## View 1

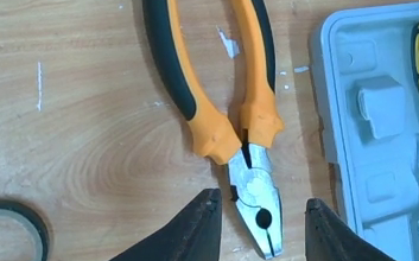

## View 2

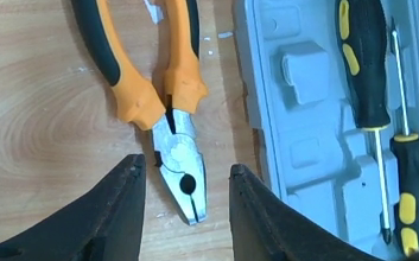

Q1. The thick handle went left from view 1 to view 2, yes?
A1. yes

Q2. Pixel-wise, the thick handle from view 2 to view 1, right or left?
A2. right

